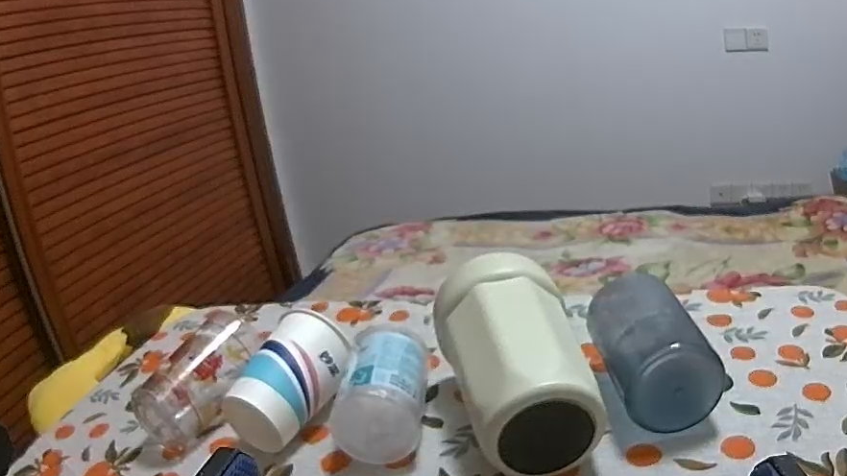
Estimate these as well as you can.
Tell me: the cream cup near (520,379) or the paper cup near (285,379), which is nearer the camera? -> Of the paper cup near (285,379) and the cream cup near (520,379), the one nearer the lens is the cream cup.
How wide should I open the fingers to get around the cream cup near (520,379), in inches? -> The width of the cream cup near (520,379) is 2.8 inches.
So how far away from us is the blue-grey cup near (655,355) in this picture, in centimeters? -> Seen from the camera, the blue-grey cup near (655,355) lies at a depth of 32.3 centimeters.
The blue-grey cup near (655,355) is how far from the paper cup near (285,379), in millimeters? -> Measured point to point, the paper cup near (285,379) and the blue-grey cup near (655,355) are 229 millimeters apart.
